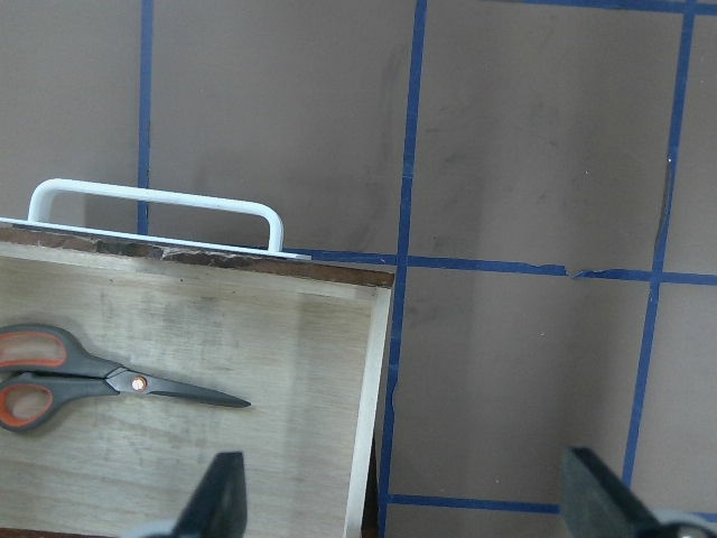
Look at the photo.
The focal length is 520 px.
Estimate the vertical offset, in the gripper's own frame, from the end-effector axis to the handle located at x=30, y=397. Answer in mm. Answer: 56 millimetres down.
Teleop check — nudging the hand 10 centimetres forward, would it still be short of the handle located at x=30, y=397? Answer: Yes.
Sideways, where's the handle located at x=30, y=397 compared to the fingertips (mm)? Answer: 254 millimetres to the left.
